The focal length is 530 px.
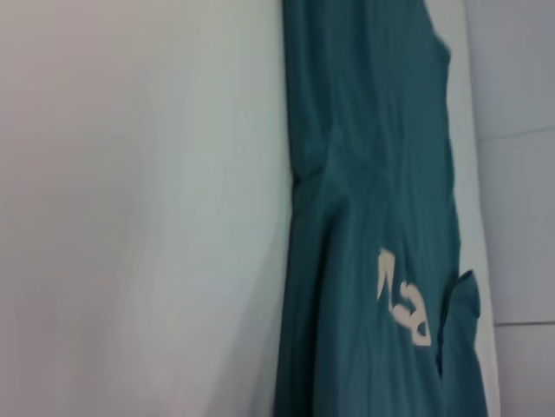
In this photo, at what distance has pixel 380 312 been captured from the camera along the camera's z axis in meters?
0.364

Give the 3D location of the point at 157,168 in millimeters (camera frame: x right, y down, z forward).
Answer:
(-41, -16, 187)

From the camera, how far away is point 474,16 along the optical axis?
119.4 centimetres

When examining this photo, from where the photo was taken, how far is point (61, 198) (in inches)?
5.86

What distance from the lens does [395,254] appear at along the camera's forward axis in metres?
0.418

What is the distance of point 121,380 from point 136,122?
8.4cm

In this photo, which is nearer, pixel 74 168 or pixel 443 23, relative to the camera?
pixel 74 168

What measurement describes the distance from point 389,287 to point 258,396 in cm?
19.9

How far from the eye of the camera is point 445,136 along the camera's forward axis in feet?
2.334

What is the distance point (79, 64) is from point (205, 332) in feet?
0.336

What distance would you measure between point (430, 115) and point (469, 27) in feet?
2.159

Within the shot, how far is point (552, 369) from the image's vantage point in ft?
2.862

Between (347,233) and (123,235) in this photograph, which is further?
(347,233)

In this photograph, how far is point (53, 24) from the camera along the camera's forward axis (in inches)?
6.13

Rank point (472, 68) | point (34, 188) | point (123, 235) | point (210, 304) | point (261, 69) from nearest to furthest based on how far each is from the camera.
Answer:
1. point (34, 188)
2. point (123, 235)
3. point (210, 304)
4. point (261, 69)
5. point (472, 68)

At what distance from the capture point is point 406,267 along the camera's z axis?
1.412ft

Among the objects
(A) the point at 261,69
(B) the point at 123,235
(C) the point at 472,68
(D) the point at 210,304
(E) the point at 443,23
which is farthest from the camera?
(C) the point at 472,68

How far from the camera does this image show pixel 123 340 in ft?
0.530

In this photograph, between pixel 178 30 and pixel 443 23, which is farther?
pixel 443 23

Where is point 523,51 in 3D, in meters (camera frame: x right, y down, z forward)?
(0.520, -0.332, 1.103)

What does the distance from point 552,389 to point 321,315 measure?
30.66 inches

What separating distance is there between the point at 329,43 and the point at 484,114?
87.3cm

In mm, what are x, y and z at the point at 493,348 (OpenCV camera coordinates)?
(367, 226, 882)
